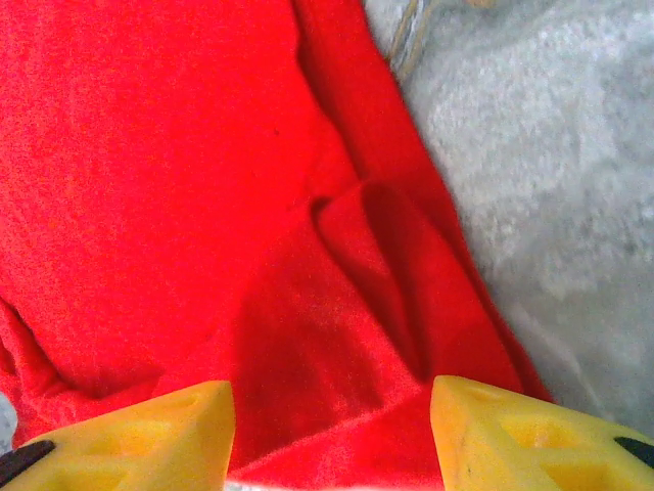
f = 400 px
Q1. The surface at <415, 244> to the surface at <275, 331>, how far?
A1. Roughly 54 millimeters.

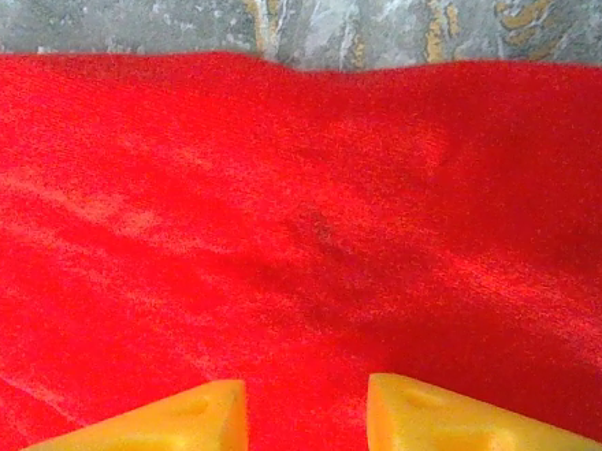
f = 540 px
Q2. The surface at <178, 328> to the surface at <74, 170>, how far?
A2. Roughly 40 millimeters.

